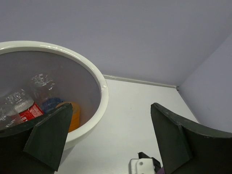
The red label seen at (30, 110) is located 284 mm from the end effector's fingertips.
